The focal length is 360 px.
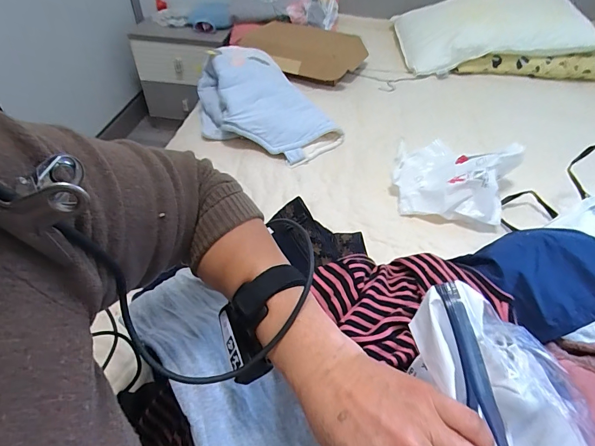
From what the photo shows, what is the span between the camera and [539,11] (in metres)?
1.228

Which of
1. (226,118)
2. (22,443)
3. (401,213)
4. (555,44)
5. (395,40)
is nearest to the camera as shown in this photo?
(22,443)

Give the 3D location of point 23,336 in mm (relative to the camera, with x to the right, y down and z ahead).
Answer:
(-123, 51, 164)

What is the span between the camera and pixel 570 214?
72.0 centimetres

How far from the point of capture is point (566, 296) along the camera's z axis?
55.3 cm

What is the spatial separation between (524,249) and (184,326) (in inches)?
20.36

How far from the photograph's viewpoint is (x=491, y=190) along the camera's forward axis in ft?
2.565

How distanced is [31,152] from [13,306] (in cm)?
7.7

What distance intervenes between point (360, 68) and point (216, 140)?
645 millimetres

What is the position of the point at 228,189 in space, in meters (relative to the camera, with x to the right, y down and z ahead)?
(-0.064, -0.031, 0.340)

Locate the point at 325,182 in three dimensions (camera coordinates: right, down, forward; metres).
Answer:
(0.070, -0.101, 0.897)

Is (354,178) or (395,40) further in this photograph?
(395,40)

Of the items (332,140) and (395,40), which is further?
(395,40)

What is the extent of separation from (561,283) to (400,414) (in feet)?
1.538

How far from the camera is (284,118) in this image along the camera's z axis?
3.283ft

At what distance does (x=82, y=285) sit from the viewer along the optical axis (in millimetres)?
198

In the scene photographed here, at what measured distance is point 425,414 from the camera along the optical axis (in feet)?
0.768

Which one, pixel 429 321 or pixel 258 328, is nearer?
pixel 429 321

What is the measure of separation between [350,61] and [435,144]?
0.583 metres

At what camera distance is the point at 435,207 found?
0.801 meters

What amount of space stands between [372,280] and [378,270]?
1.30 inches

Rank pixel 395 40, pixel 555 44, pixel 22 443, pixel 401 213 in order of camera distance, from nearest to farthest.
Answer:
1. pixel 22 443
2. pixel 401 213
3. pixel 555 44
4. pixel 395 40

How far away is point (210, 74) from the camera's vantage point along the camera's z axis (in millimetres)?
1111
